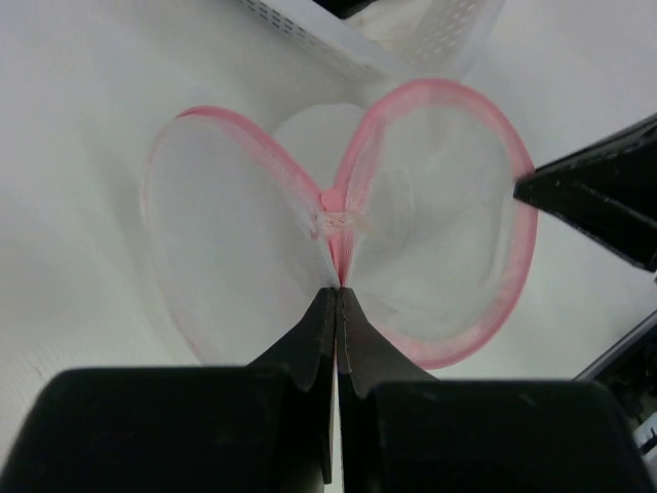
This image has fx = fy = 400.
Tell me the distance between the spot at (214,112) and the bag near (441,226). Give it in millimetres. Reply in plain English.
The distance from the spot at (214,112) to the bag near (441,226) is 193mm.

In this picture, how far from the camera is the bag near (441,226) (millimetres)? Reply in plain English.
The estimated depth of the bag near (441,226) from the camera is 298mm.

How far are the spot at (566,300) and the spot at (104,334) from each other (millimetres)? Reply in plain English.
The distance separating the spot at (566,300) and the spot at (104,334) is roughly 420mm.

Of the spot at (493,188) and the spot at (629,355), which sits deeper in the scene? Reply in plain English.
Of the spot at (493,188) and the spot at (629,355), the more remote from the camera is the spot at (629,355).

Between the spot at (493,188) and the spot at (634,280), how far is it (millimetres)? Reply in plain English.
The spot at (634,280) and the spot at (493,188) are 273mm apart.

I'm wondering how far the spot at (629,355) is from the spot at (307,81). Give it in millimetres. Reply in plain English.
The direct distance between the spot at (307,81) and the spot at (629,355) works out to 428mm.

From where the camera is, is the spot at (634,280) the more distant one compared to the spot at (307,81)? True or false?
True

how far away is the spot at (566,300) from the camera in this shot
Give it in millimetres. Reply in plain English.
In this image, the depth of the spot at (566,300) is roughly 405mm.

